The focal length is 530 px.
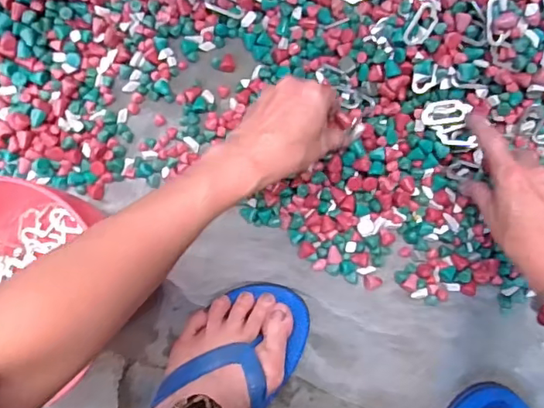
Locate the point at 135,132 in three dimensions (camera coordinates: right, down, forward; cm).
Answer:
(-13.3, -7.0, 52.6)

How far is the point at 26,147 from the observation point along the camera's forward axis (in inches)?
20.43

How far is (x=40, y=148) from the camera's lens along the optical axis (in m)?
0.521

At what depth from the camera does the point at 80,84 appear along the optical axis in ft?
1.718

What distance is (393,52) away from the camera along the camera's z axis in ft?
1.570

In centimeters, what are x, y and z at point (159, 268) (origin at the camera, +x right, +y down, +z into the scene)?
(-7.2, 4.1, 34.9)

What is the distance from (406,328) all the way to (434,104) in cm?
20.9

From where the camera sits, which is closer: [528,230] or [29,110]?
[528,230]

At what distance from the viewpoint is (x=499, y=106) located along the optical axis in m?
0.453

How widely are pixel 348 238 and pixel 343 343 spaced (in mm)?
100

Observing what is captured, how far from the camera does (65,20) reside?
51.2 centimetres

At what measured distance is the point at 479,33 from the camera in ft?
1.442

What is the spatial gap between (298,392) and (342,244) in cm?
15.0

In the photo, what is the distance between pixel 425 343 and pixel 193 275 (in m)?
0.225

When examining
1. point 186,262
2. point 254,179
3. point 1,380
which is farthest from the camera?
point 186,262

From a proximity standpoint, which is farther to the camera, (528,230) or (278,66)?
(278,66)

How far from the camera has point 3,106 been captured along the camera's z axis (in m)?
0.524

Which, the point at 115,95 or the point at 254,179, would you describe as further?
the point at 115,95

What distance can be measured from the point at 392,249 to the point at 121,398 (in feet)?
0.971

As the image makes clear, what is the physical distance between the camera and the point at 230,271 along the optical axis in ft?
1.612

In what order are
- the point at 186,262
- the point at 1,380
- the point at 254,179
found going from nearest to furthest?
1. the point at 1,380
2. the point at 254,179
3. the point at 186,262

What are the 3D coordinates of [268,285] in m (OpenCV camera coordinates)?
(-0.002, 0.076, 0.504)

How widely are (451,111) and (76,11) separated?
36.4 cm
